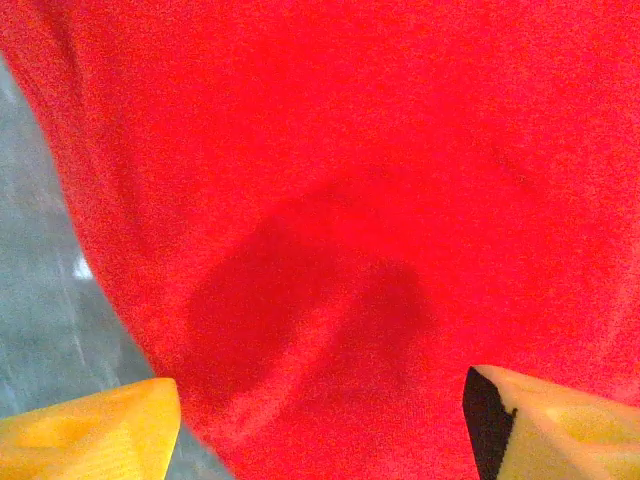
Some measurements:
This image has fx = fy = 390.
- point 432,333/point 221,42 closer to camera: point 221,42
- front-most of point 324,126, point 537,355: point 324,126
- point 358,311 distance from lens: 11.5 centimeters
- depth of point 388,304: 11.6 centimeters
